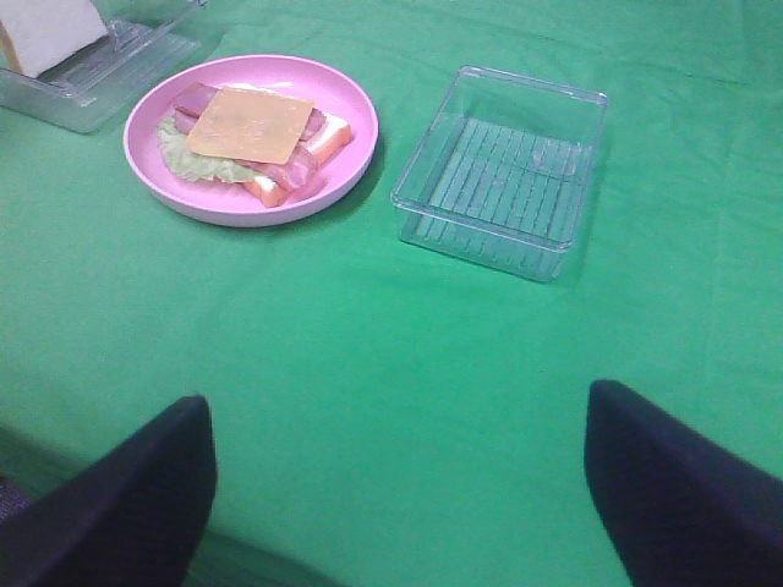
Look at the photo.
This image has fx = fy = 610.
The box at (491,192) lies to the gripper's right.
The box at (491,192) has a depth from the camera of 51.0 cm.
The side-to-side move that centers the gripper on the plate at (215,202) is 12.9 cm left.
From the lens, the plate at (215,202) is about 48.0 cm away.
